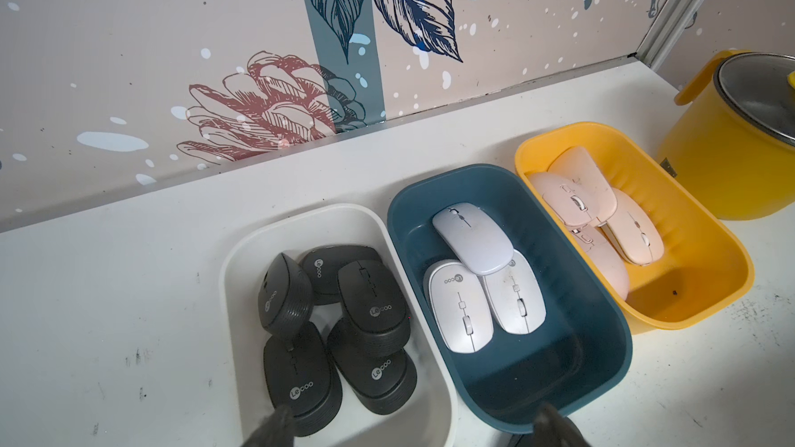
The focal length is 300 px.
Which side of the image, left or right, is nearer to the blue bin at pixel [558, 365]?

Right.

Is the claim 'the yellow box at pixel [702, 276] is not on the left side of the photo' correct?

Yes.

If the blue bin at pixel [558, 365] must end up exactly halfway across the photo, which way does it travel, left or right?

Left.

